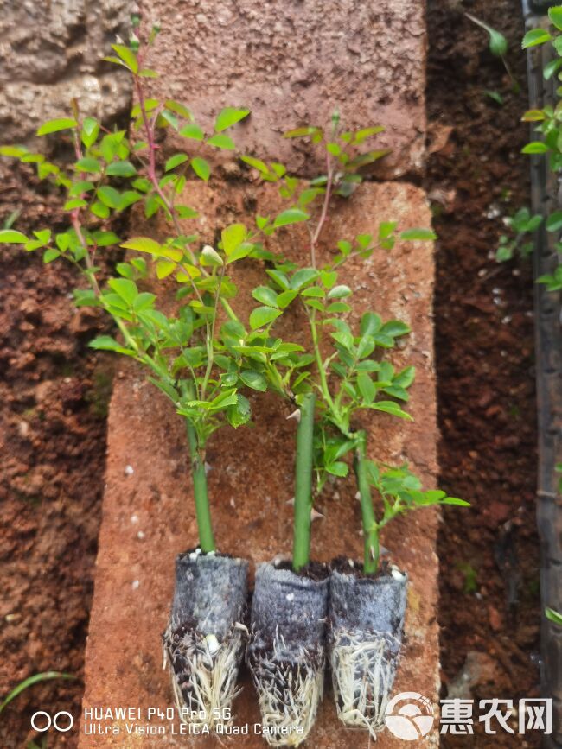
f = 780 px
Is the breadth of the black fabric pot seen at column 206, row 635 smaller than 14 mm? Answer yes or no. -> No.
Width of the plant stem seen at column 303, row 483 please. A rough figure will do. Use a full sentence. -> The plant stem seen at column 303, row 483 has a width of 6 mm.
At what distance from the camera does the plant stem seen at column 303, row 483 appear? A rough figure will do. Use a full sentence. -> The range from the camera to the plant stem seen at column 303, row 483 is 298 mm.
What is the longest measurement of the plant stem seen at column 303, row 483? A rough figure will do. Use a full sentence. -> The longest measurement of the plant stem seen at column 303, row 483 is around 68 mm.
From the camera, how far is the black fabric pot seen at column 206, row 635? A rough figure will do. Use a full sentence. -> The black fabric pot seen at column 206, row 635 lies at roughly 290 mm from the camera.
If you measured the black fabric pot seen at column 206, row 635 with a tape, what would you get along its longest side? A rough figure will do. Use a full sentence. -> End to end, the black fabric pot seen at column 206, row 635 spans about 65 mm.
